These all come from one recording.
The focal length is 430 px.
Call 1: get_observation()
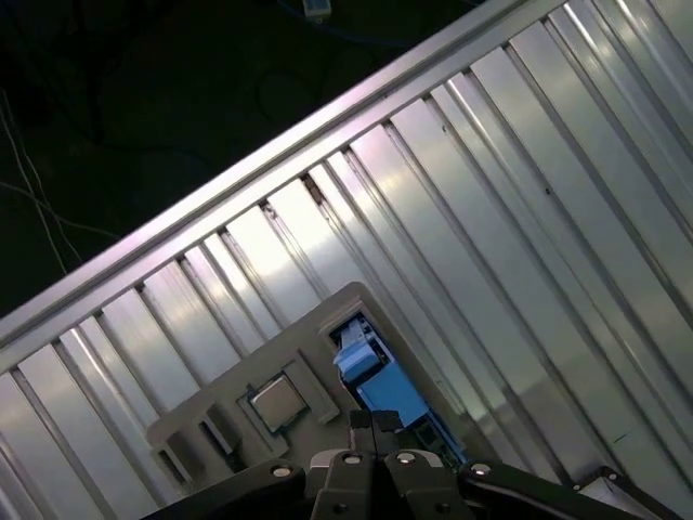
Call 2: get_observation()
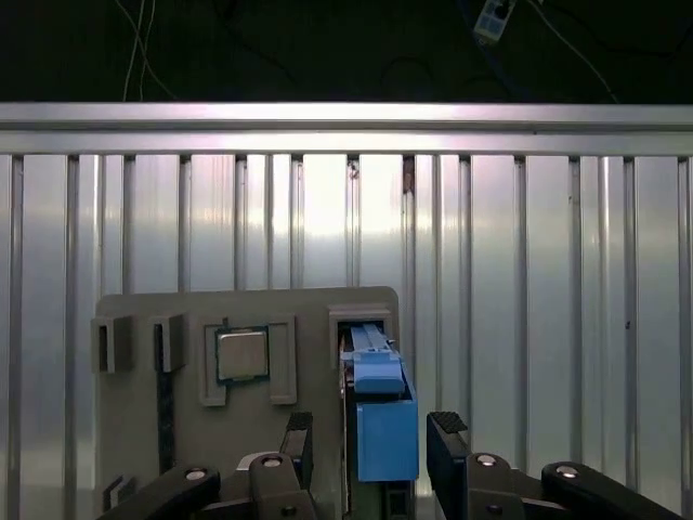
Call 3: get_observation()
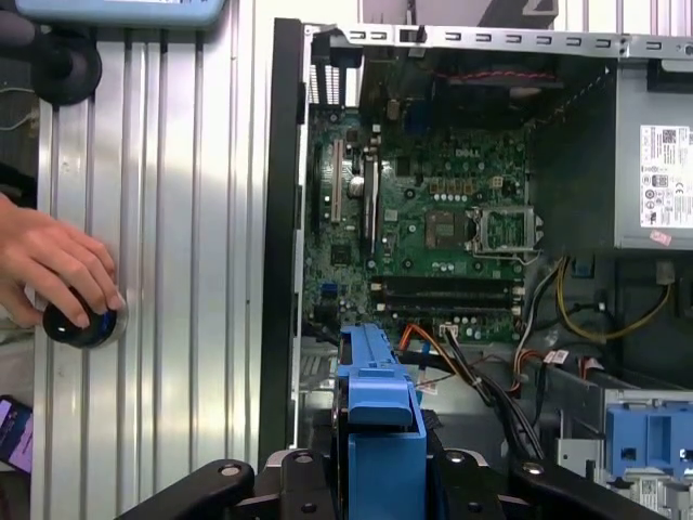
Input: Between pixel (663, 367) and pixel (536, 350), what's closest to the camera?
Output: pixel (663, 367)
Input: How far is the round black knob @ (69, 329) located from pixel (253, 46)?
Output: 35.8 centimetres
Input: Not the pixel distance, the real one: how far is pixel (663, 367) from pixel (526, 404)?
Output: 12.5 centimetres
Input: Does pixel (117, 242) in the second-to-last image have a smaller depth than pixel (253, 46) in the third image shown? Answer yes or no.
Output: yes
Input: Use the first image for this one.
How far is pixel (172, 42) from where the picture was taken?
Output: 116.8 centimetres
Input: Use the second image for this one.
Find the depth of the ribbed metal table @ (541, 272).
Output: 30.9 centimetres
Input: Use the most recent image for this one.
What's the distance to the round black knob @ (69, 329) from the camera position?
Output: 41.5 centimetres
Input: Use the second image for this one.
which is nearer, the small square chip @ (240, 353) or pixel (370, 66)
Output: the small square chip @ (240, 353)
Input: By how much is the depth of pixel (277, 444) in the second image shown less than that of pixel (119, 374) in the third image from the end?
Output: 5.0 centimetres
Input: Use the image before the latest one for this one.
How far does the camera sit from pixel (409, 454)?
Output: 14.5 centimetres
